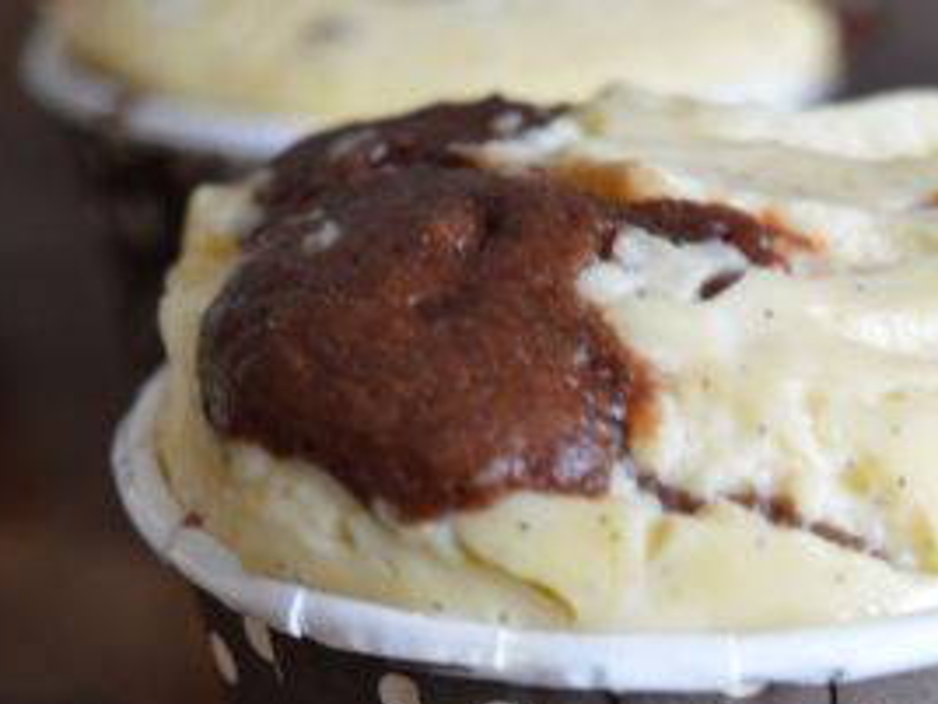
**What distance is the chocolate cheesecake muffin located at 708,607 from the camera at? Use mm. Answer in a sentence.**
The camera sees the chocolate cheesecake muffin located at 708,607 at a depth of 237 mm.

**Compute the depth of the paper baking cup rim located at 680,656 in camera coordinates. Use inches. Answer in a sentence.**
The paper baking cup rim located at 680,656 is at a depth of 9.3 in.

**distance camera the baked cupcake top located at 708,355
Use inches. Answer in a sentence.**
The camera is separated from the baked cupcake top located at 708,355 by 9.5 in.

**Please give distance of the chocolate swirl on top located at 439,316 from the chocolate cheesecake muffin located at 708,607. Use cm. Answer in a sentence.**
Taking depth into account, the chocolate swirl on top located at 439,316 and the chocolate cheesecake muffin located at 708,607 are 2.4 cm apart.

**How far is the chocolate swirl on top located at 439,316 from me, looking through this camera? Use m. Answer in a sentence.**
The chocolate swirl on top located at 439,316 is at a depth of 0.242 m.

